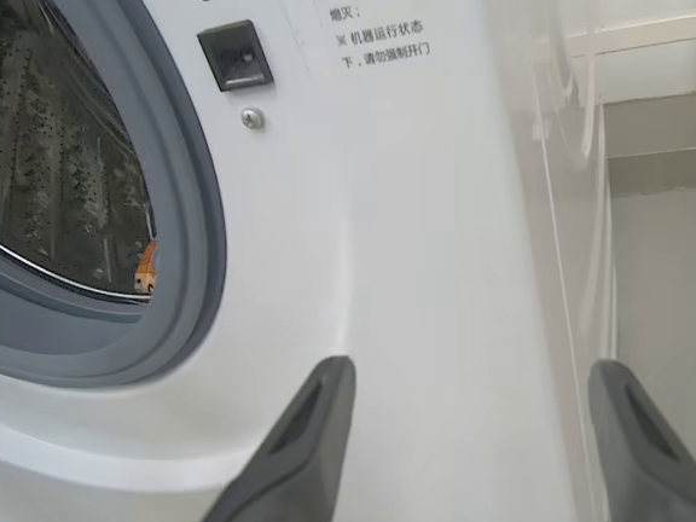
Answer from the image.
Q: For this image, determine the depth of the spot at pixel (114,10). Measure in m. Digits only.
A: 0.23
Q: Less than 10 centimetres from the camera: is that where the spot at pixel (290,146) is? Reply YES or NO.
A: NO
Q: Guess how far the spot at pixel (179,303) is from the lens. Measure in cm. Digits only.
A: 31
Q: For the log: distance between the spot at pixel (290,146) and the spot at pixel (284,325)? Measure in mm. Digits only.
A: 97
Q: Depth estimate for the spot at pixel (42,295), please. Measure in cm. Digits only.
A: 46
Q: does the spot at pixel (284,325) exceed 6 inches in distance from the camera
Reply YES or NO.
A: YES
